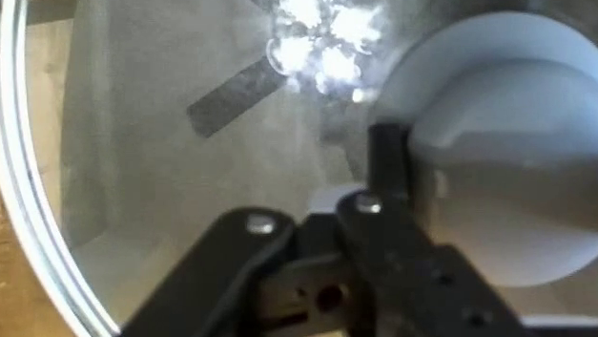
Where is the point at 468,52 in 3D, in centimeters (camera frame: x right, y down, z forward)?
(4.0, -2.7, 16.0)

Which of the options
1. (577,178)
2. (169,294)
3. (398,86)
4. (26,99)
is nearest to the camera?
(169,294)

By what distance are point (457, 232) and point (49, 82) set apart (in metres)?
0.126

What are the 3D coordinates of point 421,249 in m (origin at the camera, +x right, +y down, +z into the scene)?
(0.018, 0.012, 0.104)

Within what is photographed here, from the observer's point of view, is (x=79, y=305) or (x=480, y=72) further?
(x=79, y=305)

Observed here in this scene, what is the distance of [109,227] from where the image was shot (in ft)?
0.741

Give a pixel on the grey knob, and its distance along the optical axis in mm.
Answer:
(519, 223), 150 mm

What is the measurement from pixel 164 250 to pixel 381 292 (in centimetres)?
14.0

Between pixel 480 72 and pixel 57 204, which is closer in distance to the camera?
pixel 480 72

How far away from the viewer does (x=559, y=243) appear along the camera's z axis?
0.494ft

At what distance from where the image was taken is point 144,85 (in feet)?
0.717

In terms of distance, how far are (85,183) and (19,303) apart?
1331 mm

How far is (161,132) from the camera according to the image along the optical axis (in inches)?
8.81

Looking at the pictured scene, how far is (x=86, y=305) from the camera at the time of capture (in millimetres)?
225

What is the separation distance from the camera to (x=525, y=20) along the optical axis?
161 millimetres

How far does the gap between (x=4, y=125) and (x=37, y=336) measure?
4.467ft

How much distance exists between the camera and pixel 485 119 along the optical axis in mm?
147

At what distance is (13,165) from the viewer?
212mm
